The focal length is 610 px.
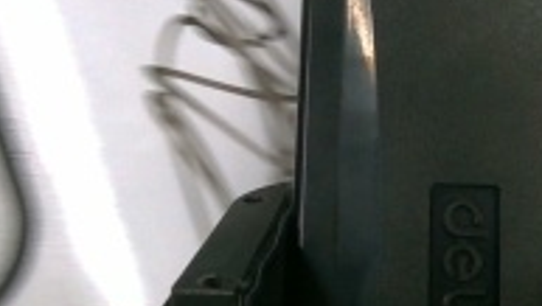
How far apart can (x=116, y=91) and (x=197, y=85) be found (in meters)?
0.01

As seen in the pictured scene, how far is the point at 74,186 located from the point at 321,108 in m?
0.06

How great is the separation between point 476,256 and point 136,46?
0.08 m

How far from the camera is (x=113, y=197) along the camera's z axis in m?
0.12

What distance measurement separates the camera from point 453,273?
0.07m

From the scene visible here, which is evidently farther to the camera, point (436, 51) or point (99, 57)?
point (99, 57)

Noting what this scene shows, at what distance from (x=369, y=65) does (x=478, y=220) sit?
24mm

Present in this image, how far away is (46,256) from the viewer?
12.0 cm

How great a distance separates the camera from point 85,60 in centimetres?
12.6

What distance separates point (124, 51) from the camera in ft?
0.41

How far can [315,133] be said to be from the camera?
0.263 ft

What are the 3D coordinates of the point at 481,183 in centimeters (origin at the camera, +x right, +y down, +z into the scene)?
(2.7, 0.4, 7.4)

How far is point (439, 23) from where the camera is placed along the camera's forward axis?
0.08m

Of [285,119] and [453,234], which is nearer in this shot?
[453,234]

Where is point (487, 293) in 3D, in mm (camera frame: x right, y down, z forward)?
(27, 17, 71)

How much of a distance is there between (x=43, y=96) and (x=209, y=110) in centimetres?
3.1

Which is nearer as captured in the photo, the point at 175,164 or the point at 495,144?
the point at 495,144

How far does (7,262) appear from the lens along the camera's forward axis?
0.403 feet

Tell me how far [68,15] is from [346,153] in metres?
0.07

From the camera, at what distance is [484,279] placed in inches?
2.83

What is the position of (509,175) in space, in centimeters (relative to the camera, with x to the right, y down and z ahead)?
(3.0, 0.3, 7.3)
